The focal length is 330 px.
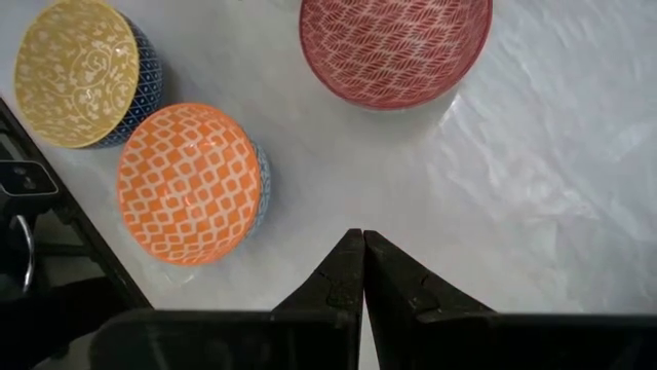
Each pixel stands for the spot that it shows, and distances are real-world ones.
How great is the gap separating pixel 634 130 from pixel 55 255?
1.630 m

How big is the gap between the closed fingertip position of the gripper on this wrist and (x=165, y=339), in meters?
0.078

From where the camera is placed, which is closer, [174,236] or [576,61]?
[576,61]

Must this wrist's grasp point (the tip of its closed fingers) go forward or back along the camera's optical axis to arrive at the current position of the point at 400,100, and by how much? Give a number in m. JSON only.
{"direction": "forward", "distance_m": 0.101}

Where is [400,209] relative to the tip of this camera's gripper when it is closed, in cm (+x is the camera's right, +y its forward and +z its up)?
(3.9, 15.8, 0.3)

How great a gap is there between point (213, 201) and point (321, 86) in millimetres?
134

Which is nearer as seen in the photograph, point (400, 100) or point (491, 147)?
point (400, 100)

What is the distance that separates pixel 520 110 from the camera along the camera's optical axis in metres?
0.245

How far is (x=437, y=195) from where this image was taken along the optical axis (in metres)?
0.260

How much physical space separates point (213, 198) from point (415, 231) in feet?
0.563

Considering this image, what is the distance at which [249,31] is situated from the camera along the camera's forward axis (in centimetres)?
29.2

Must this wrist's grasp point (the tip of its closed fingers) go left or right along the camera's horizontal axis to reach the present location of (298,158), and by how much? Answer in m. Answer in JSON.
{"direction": "left", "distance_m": 0.044}

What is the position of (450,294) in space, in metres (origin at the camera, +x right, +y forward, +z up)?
(0.022, 0.066, -0.020)

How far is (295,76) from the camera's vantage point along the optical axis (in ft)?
0.930

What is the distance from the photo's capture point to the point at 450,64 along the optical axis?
205 millimetres

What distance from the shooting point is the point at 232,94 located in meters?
0.297

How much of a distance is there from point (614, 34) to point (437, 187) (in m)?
0.157

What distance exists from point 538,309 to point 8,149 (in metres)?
0.508

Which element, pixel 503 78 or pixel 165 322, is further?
pixel 503 78

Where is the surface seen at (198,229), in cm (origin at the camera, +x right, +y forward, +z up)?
(-11.7, 28.6, -3.4)

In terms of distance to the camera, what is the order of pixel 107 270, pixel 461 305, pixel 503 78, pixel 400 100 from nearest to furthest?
pixel 461 305
pixel 400 100
pixel 503 78
pixel 107 270

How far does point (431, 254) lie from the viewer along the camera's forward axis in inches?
10.34

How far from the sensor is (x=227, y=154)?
0.288 m

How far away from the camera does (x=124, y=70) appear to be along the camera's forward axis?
30.9 cm

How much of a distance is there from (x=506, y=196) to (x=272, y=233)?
0.188 m

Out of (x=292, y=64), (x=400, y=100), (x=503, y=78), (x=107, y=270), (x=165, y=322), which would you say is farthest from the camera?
(x=107, y=270)

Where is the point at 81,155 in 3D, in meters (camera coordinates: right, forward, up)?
(-0.255, 0.334, 0.034)
